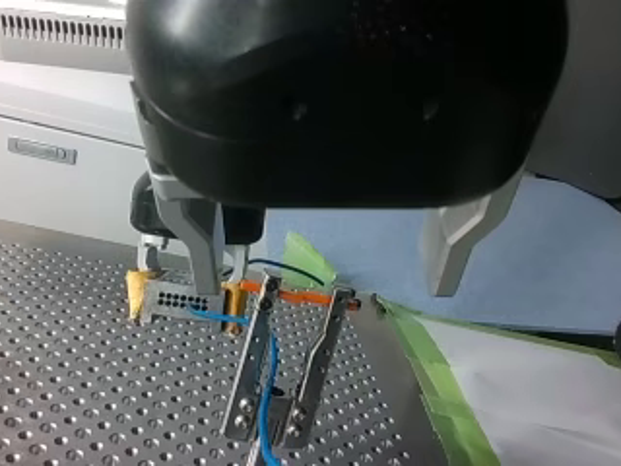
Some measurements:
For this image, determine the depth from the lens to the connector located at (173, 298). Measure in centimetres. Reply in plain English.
The depth of the connector located at (173, 298) is 31.7 cm.
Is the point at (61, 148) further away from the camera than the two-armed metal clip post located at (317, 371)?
Yep
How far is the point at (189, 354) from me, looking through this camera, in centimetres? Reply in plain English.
The point at (189, 354) is at a depth of 45.9 cm.
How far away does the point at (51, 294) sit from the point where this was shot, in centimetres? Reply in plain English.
The camera sees the point at (51, 294) at a depth of 49.7 cm.
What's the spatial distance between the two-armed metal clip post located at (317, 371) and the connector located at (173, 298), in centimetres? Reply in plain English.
The Euclidean distance from the two-armed metal clip post located at (317, 371) to the connector located at (173, 298) measures 13.7 cm.
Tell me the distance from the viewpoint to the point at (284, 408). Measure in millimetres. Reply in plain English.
Looking through the camera, the point at (284, 408) is about 209 mm away.
